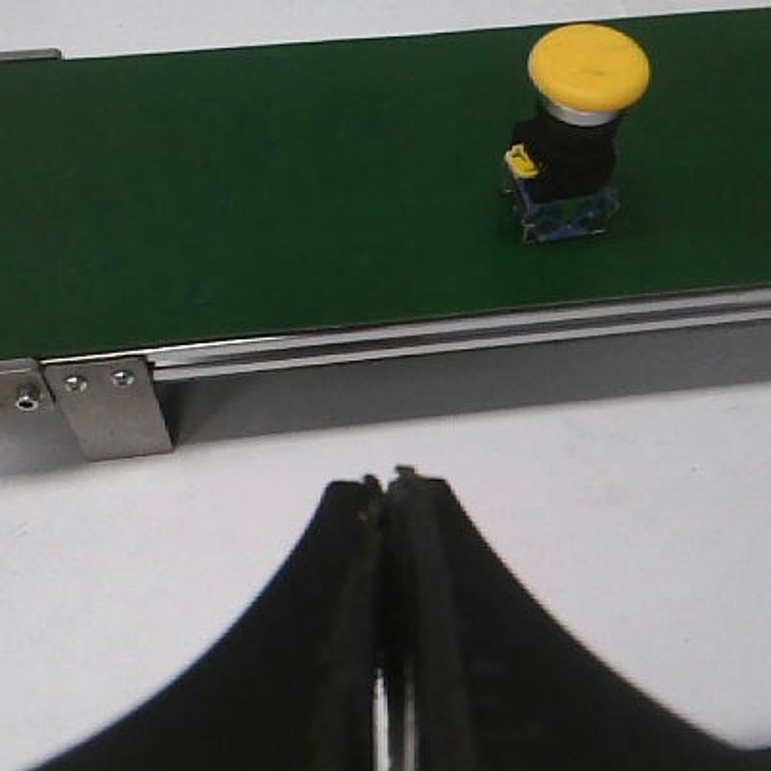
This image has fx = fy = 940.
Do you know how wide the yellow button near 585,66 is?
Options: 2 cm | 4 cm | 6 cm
4 cm
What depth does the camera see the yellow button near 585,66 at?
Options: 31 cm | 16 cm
31 cm
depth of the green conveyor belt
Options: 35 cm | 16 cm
35 cm
